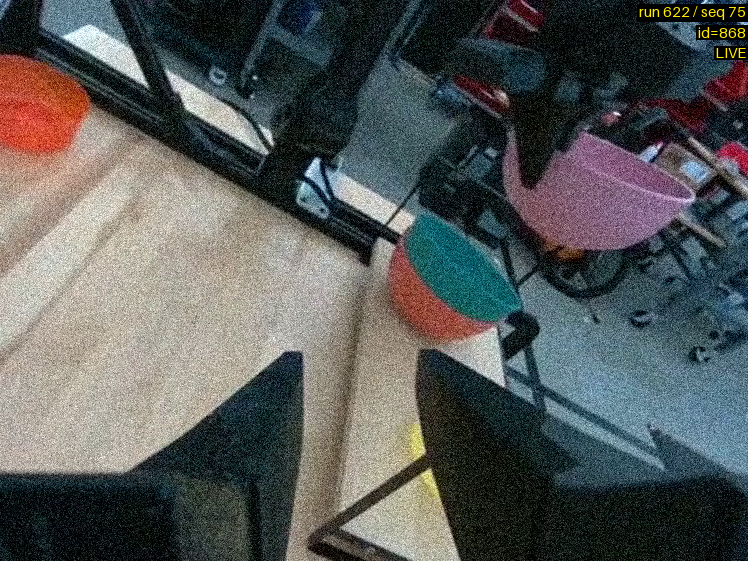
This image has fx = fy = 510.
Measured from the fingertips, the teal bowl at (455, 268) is 43.2 centimetres away.
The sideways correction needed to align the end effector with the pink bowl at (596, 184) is 19.5 centimetres to the right.
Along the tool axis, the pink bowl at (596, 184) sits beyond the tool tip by 26.5 centimetres.
